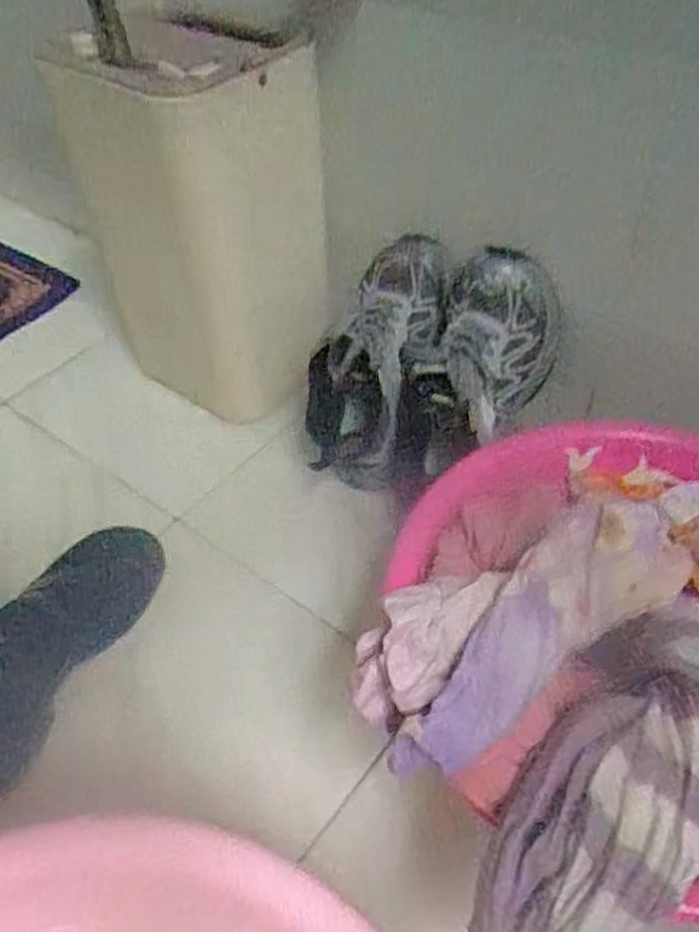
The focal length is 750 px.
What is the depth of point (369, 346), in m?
0.67
